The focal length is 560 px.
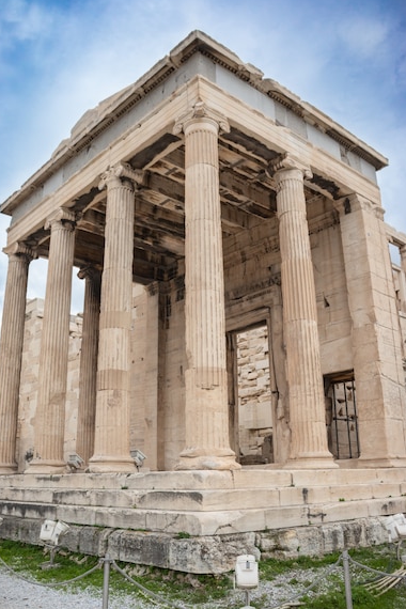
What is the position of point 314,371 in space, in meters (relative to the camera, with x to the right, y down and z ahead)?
(2.27, 1.36, 11.30)

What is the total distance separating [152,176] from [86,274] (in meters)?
5.28

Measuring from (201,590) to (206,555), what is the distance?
39 centimetres

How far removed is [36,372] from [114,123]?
1450 cm

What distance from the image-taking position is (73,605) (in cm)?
616

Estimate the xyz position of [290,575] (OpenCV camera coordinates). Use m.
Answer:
(1.09, 3.40, 6.94)

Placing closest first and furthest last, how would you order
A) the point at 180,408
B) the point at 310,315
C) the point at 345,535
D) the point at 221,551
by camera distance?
the point at 221,551 → the point at 345,535 → the point at 310,315 → the point at 180,408

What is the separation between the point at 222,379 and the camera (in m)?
9.41

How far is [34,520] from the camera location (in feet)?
33.0

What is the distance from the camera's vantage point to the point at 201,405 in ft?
30.0

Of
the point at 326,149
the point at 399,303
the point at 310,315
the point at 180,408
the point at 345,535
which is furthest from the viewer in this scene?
the point at 399,303

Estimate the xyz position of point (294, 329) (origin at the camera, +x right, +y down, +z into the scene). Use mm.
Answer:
(1903, 524, 11603)

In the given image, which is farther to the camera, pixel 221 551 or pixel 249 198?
pixel 249 198

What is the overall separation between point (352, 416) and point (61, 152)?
489 inches

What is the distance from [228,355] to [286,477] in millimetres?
8328

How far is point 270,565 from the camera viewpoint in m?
7.15

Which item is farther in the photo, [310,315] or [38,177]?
[38,177]

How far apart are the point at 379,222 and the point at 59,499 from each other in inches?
412

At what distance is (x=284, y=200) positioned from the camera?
12543 millimetres

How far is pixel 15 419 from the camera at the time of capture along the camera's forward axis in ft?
51.4

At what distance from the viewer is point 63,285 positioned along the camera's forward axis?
14.4 m

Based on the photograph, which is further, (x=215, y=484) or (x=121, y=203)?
(x=121, y=203)

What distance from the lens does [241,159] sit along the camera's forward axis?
45.7ft
